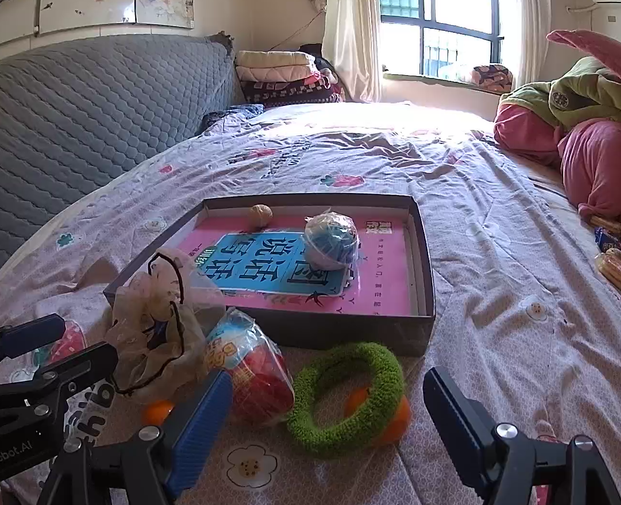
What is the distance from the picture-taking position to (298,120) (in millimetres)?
997

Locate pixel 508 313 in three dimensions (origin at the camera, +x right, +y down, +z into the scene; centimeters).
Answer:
(17.8, 5.0, 21.9)

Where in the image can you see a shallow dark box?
[422,264]

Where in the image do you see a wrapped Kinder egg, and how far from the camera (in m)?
(250,369), 0.145 m

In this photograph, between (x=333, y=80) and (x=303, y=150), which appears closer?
(x=303, y=150)

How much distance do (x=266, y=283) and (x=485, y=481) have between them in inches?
9.70

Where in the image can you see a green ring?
(347,398)

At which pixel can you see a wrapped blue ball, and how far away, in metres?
(331, 243), 0.248 metres

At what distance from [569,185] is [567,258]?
364 millimetres

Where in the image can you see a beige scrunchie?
[155,326]

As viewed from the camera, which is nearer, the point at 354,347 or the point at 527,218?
the point at 354,347

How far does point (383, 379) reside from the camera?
138mm

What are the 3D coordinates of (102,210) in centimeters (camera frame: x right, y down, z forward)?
(-45.3, -10.7, 52.5)

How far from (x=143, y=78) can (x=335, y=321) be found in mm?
1244

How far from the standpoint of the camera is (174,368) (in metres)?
0.16

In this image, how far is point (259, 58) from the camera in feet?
5.39

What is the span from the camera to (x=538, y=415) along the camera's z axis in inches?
5.25

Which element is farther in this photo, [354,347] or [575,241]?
[575,241]

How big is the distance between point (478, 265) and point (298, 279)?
191mm

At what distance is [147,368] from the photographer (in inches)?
6.30

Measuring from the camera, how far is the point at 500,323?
211 mm

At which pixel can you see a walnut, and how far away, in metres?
(259, 215), 0.371 metres

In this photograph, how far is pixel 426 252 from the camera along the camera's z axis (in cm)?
24.5
